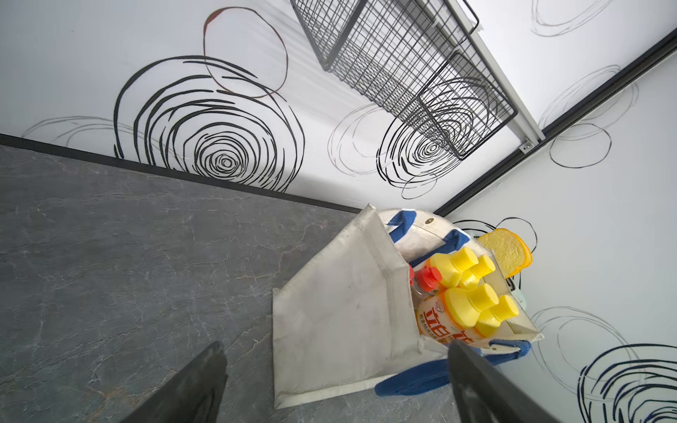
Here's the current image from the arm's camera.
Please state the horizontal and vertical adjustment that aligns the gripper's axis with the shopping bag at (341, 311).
Right 0.6 cm, down 13.4 cm.
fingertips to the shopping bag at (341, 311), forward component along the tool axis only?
13.9 cm.
